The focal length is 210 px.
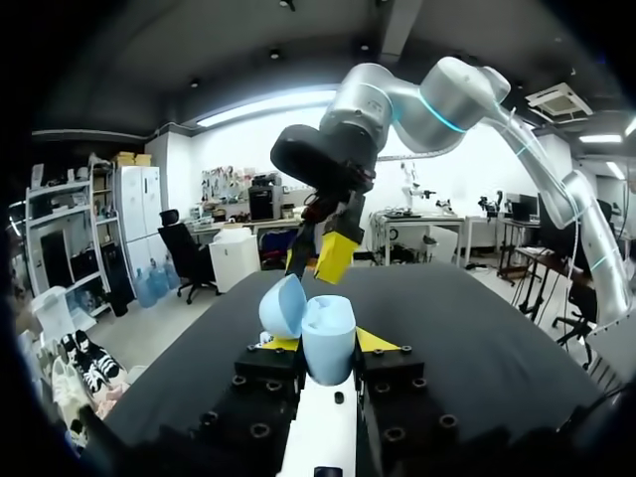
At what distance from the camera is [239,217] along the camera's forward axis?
289.8 cm

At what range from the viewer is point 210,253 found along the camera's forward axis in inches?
83.63

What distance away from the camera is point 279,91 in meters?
2.26

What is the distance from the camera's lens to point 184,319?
1.66 metres

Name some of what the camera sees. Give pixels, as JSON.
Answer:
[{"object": "case", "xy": [327, 337]}]

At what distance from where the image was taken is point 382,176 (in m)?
2.81

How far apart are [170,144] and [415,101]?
153.93 inches

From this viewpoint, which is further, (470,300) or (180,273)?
(180,273)

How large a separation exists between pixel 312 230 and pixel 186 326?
2010 mm

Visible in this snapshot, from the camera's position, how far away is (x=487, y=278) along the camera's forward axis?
214.6cm

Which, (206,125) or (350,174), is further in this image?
(206,125)

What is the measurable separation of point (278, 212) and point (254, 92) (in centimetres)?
189.2

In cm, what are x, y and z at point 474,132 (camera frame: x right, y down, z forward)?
(236.4, -196.3, 248.8)

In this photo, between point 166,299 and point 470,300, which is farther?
point 166,299

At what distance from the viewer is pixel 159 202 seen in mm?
2464

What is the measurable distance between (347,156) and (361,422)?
0.28 m

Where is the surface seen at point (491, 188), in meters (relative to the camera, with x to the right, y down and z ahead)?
(2.647, -1.036, 2.649)

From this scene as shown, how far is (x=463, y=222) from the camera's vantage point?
6.936 ft
